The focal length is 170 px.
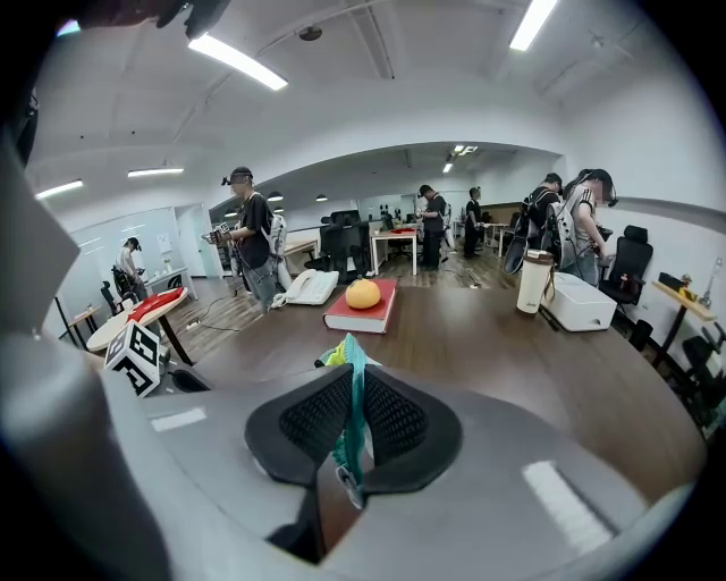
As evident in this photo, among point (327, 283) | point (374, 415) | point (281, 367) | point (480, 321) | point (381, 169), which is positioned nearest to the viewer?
point (374, 415)

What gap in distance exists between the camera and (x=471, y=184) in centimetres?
465.0

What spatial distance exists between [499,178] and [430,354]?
5792 millimetres

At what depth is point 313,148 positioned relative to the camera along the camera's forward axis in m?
2.550

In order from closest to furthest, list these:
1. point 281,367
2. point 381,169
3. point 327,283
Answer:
point 281,367, point 327,283, point 381,169

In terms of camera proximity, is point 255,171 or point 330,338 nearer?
point 330,338

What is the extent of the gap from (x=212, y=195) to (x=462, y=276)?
6376 millimetres

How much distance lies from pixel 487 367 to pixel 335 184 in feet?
18.733

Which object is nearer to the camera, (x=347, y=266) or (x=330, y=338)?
(x=330, y=338)

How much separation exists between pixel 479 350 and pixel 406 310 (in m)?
0.247

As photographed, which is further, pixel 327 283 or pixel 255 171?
pixel 255 171

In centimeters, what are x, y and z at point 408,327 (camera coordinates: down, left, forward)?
(11.8, -12.8, 44.8)

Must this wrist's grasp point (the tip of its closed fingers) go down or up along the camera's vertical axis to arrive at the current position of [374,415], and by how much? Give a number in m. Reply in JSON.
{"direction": "down", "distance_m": 0.028}

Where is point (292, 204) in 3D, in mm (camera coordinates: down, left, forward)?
(-2719, 2392, 5313)

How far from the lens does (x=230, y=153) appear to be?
9.325 ft

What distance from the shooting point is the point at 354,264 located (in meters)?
1.989

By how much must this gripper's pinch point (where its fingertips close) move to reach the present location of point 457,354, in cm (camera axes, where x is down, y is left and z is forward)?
(10.0, -21.5, 22.0)

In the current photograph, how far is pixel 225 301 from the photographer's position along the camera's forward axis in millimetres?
2894

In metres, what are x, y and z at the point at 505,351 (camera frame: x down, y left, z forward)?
(0.150, -0.320, 0.300)

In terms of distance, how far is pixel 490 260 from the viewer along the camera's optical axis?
3566 mm

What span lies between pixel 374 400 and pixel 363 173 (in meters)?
6.283

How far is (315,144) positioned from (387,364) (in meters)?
3.560

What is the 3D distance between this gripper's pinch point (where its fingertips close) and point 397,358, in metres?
0.276

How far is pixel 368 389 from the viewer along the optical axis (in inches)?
3.78

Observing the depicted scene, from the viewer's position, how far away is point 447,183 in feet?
15.956

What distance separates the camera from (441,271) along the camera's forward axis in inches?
123.37

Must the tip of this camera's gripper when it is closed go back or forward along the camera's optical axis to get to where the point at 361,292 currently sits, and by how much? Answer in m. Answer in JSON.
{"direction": "forward", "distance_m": 0.358}
